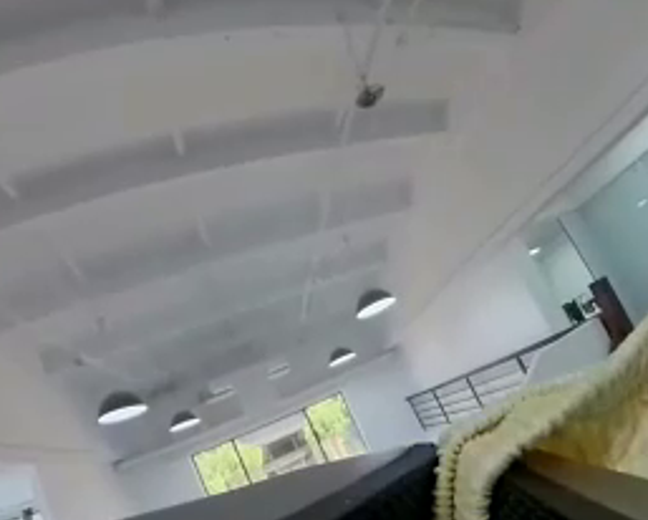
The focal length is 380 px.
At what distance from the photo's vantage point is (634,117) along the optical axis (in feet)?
6.949

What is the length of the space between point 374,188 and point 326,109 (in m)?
1.697

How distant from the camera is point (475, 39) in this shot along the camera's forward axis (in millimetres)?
2888

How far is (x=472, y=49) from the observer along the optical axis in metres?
3.196

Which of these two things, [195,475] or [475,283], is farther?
[195,475]

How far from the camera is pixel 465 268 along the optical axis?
15.728ft

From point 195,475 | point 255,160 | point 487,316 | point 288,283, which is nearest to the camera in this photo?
point 255,160

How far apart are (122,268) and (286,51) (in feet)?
10.135

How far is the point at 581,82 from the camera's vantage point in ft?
8.157

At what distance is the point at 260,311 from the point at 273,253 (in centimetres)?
141.5

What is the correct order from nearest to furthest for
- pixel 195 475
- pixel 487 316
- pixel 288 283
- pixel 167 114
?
1. pixel 167 114
2. pixel 487 316
3. pixel 288 283
4. pixel 195 475

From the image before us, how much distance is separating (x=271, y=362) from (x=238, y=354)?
2.407 feet

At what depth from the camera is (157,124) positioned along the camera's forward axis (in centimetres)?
305.2

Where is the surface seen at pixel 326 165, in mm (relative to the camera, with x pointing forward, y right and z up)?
(4237, 4, 1045)

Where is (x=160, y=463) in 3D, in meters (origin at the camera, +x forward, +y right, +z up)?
(7.168, -3.380, -3.882)

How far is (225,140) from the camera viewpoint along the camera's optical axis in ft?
11.443

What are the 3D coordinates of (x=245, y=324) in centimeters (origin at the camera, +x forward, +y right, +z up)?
(627.4, -126.3, -101.7)

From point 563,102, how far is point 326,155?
8.002 feet

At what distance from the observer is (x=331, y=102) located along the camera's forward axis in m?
3.452

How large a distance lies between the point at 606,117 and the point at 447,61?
1632 millimetres

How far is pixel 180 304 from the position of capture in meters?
5.374

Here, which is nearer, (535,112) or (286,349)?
(535,112)

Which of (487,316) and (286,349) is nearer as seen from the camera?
(487,316)
